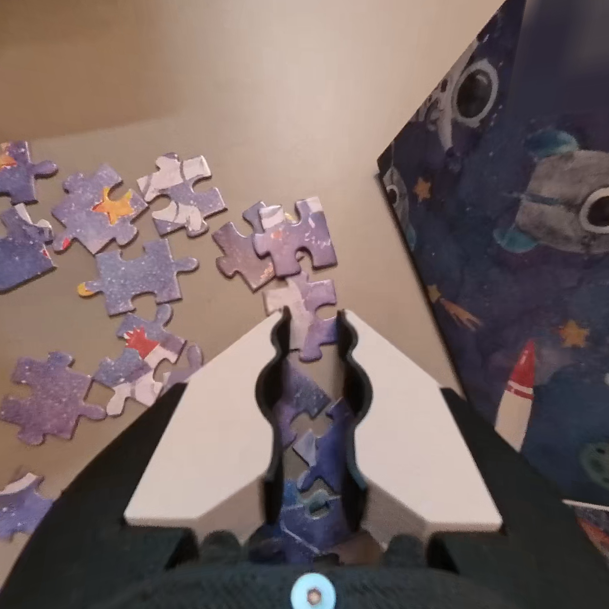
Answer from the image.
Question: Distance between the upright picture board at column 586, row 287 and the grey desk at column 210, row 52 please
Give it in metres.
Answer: 0.181 meters

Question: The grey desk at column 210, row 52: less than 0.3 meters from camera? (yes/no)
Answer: yes

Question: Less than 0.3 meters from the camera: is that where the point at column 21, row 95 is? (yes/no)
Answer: yes

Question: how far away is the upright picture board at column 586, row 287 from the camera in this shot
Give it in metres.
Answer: 0.102 meters

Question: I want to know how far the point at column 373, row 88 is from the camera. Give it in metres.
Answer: 0.179 meters

